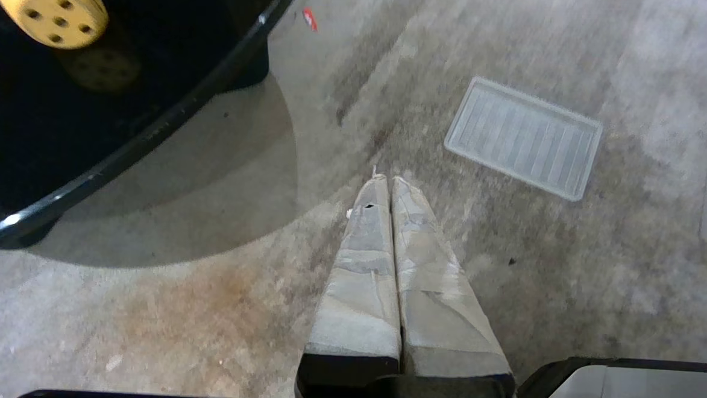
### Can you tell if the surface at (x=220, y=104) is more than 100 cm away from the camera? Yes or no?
no

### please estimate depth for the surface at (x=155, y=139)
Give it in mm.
roughly 280 mm

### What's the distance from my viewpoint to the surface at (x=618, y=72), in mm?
roughly 825 mm

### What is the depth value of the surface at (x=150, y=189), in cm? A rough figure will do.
roughly 74 cm

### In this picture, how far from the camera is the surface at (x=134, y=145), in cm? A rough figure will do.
roughly 27 cm

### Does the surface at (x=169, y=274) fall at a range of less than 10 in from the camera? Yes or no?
no

